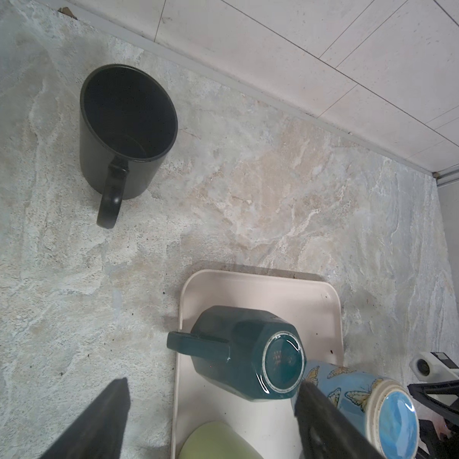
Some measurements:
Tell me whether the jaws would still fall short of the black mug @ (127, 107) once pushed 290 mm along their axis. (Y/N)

N

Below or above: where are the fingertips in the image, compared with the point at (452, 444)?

In the image, the fingertips are above the point at (452, 444).

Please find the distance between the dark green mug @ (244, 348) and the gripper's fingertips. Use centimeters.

The dark green mug @ (244, 348) is 13.3 cm away.

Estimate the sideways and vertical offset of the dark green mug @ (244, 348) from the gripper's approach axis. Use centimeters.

The in-plane displacement from the gripper axis to the dark green mug @ (244, 348) amounts to 2.9 cm right and 8.6 cm down.

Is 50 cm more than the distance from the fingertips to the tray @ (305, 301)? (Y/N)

Y

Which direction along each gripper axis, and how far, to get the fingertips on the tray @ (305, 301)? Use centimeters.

The hand-frame displacement from the fingertips to the tray @ (305, 301) is 14.6 cm right, 16.3 cm down and 25.1 cm forward.

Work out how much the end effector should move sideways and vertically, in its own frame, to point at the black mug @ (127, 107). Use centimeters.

Aligning the claw with the black mug @ (127, 107) in the tool frame takes 8.3 cm left and 8.7 cm up.

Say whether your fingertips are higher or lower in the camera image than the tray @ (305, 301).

In the camera image, the fingertips appear lower than the tray @ (305, 301).

